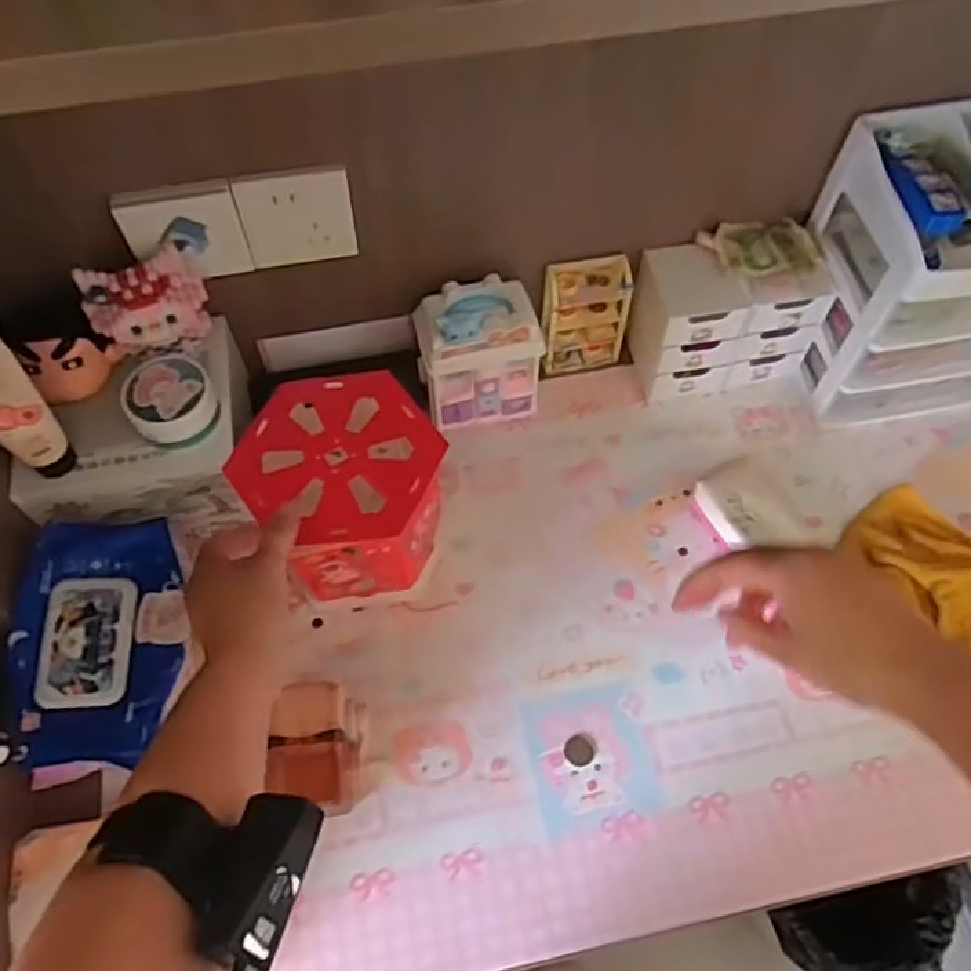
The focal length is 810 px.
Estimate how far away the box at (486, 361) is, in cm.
75.5
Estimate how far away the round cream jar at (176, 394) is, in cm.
64.0
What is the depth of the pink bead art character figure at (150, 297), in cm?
64.0
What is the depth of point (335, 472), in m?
0.624
